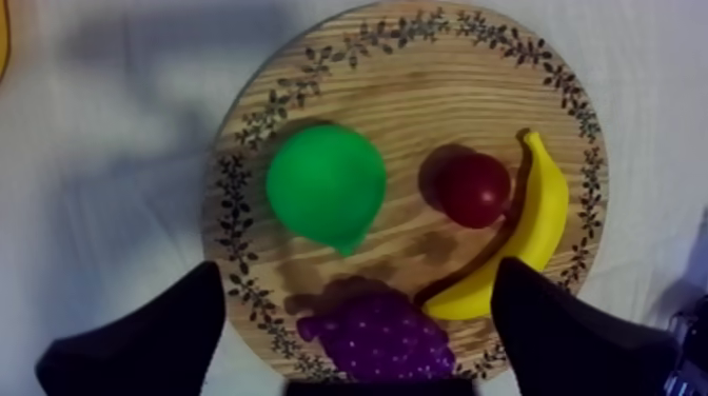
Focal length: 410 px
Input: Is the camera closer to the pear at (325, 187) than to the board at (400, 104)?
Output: Yes.
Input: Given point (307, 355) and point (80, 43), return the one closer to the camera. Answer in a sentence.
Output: Point (80, 43) is closer.
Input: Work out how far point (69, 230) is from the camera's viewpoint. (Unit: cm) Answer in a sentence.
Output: It's about 25.3 centimeters away.
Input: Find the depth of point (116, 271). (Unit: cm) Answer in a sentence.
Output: It's about 26.8 centimeters away.
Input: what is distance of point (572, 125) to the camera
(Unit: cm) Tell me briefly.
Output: Around 28.8 centimeters.
